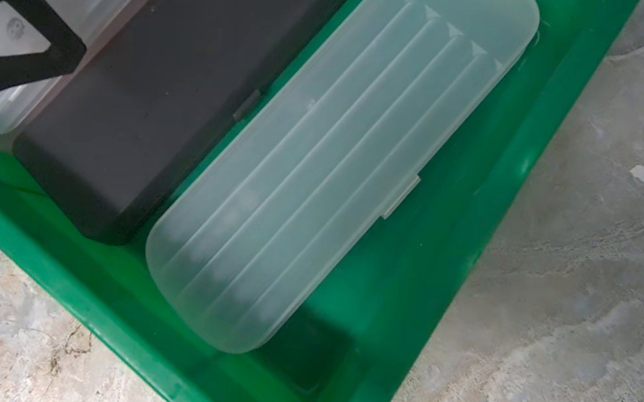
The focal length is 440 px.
The black case at pixel x=195, y=75 — depth? Answer in a sentence. Answer: Looking through the camera, the black case at pixel x=195, y=75 is about 21.8cm away.
Is point x=501, y=241 at less than 50cm from the camera? Yes or no? Answer: Yes
Checking: how far is point x=50, y=165 from my camera right now? Answer in a sentence. Answer: The camera is separated from point x=50, y=165 by 20.7cm.
How far is point x=589, y=376 from me, looking through this camera? Answer in a sentence. Answer: In this image, the depth of point x=589, y=376 is roughly 21.0cm.
Depth reading at point x=215, y=185? Answer in a sentence. Answer: Seen from the camera, point x=215, y=185 lies at a depth of 21.5cm.
Distance of the black case at pixel x=195, y=75 relative to point x=442, y=63? Answer in a sentence. Answer: The distance separating point x=442, y=63 and the black case at pixel x=195, y=75 is roughly 12.2cm.
If I'm looking through this camera, how far away is point x=308, y=128? Answer in a sentence. Answer: The camera sees point x=308, y=128 at a depth of 22.2cm.
What distance is there between point x=50, y=165 and point x=308, y=128? Tell me briefly. Answer: Straight-line distance, point x=50, y=165 to point x=308, y=128: 12.8cm.
